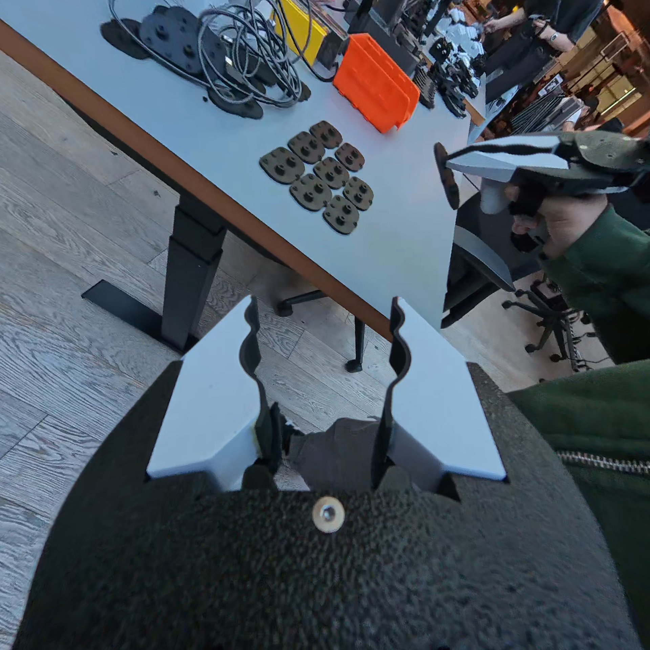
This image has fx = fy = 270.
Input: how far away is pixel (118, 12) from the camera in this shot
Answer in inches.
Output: about 12.5 inches
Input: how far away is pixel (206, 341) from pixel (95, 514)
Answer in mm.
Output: about 55 millimeters
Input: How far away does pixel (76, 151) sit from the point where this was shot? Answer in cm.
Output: about 99.1 centimeters
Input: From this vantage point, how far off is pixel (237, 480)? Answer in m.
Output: about 0.069 meters
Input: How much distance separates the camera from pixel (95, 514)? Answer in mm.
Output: about 53 millimeters
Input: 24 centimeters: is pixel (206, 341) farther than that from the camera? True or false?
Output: false
